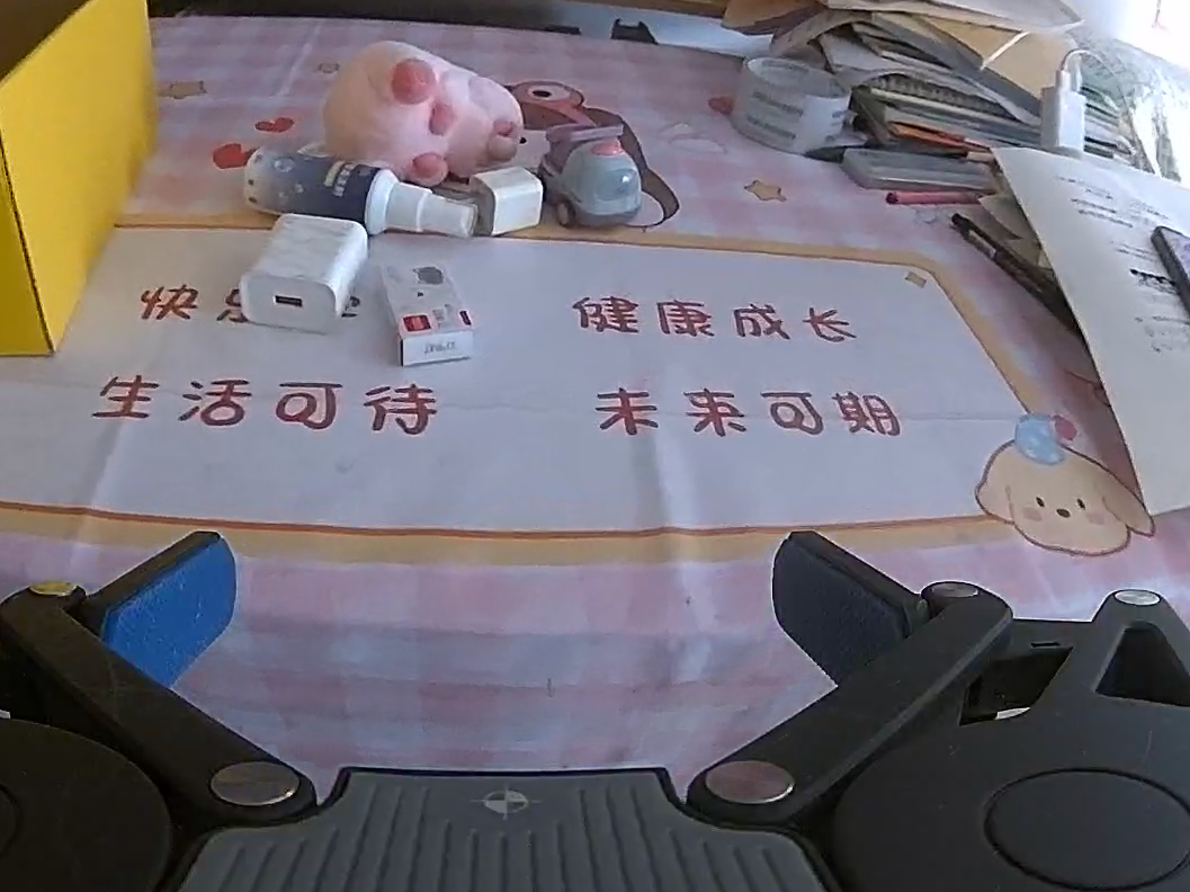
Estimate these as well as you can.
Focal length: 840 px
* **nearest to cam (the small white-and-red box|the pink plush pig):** The small white-and-red box.
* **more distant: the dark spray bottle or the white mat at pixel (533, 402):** The dark spray bottle.
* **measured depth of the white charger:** 33.5 cm.
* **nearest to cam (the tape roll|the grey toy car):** The grey toy car.
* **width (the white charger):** 4.3 cm.
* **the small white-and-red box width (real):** 2.9 cm.
